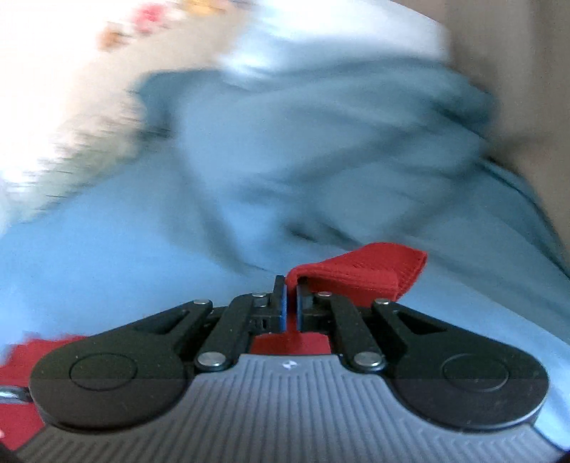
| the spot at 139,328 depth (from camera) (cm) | 6.8 |
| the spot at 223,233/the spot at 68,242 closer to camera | spot at 223,233 |
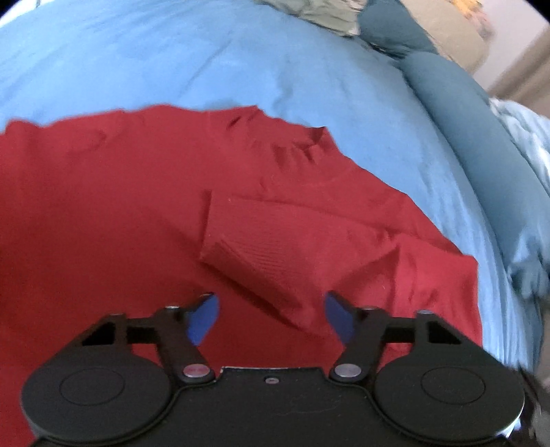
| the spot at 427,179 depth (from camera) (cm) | 37.0 |
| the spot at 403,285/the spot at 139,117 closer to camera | spot at 139,117 |
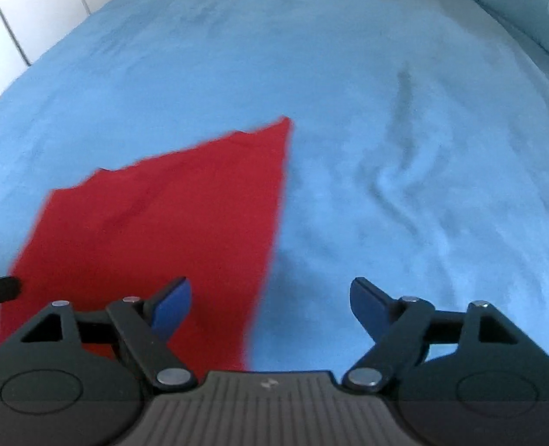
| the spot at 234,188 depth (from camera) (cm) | 22.1 |
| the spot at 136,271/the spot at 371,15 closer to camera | spot at 136,271 |
